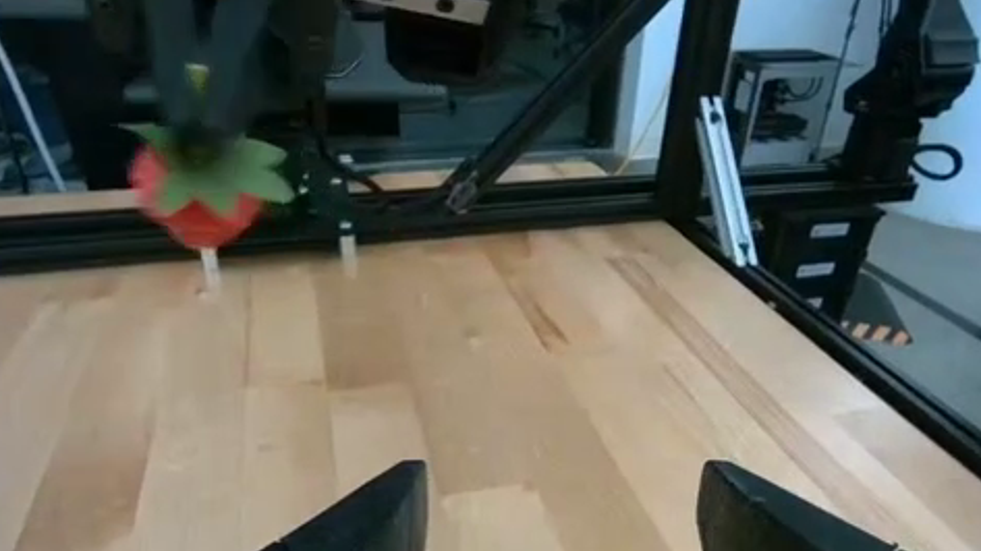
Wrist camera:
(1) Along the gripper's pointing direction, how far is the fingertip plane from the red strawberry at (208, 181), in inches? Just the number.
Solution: 3.3
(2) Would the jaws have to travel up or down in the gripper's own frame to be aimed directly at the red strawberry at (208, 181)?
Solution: up
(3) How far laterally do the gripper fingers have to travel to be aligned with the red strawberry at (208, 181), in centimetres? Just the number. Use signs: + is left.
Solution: +8.8
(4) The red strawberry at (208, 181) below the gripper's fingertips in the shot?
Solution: no
